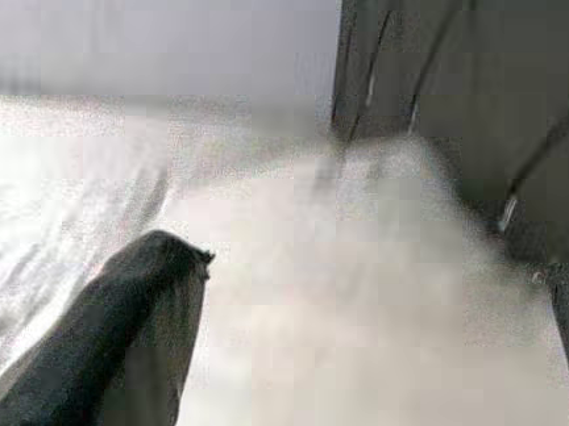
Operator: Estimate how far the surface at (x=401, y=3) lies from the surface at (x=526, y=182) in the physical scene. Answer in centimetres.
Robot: 44.2 cm
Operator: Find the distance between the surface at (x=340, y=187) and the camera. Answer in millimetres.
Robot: 465 mm
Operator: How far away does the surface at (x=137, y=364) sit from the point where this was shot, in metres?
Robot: 0.070 m
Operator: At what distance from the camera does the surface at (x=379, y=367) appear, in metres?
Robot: 0.228 m
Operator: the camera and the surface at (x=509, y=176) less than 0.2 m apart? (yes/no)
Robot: no
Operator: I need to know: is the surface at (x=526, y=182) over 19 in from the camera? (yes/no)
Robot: no
